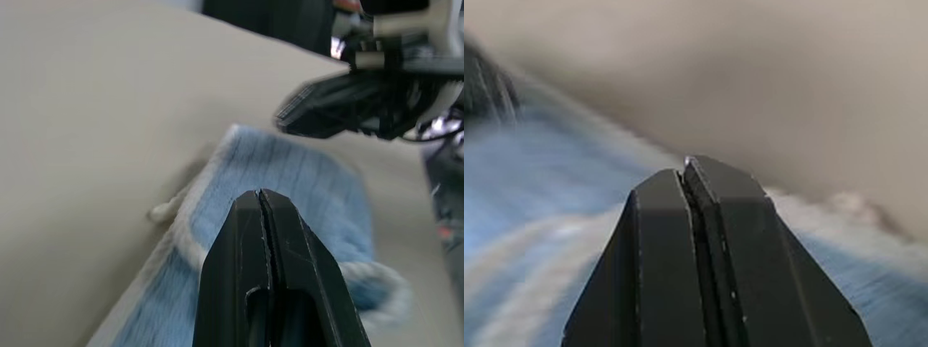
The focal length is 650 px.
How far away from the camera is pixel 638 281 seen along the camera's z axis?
0.223ft

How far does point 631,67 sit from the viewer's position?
26.0 cm

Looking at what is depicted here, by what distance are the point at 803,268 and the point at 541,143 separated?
17.2 centimetres

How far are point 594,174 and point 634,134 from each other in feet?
0.097

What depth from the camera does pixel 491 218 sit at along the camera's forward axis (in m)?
0.209

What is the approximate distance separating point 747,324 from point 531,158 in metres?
0.175

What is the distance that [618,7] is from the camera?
0.296 metres

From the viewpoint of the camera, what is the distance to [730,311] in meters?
0.066

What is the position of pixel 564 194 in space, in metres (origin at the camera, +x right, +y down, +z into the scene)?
(-0.042, 0.006, 0.202)

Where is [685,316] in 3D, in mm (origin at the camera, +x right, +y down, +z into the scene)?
(-1, 14, 64)

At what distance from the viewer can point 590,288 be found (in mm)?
70

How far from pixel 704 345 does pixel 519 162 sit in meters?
0.176

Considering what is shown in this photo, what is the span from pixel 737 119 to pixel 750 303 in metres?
0.156

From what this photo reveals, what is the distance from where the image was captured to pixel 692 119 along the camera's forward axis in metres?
0.225

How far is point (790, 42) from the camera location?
237 millimetres

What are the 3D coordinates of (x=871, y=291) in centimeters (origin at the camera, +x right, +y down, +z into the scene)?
(3.7, 2.5, 14.4)

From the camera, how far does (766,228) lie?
74 millimetres
